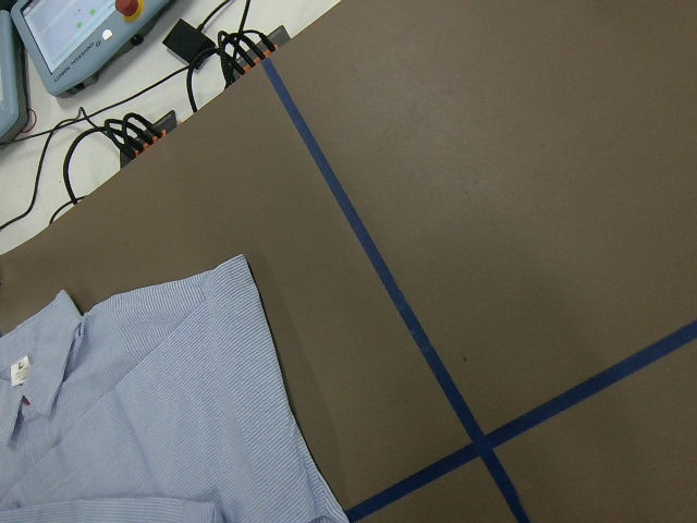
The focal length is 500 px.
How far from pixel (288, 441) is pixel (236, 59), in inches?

about 18 in

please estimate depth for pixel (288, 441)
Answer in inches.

about 15 in

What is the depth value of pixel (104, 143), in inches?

about 27 in

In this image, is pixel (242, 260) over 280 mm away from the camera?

yes

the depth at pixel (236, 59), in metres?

about 0.62 m

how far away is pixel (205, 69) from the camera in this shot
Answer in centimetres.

about 66 cm

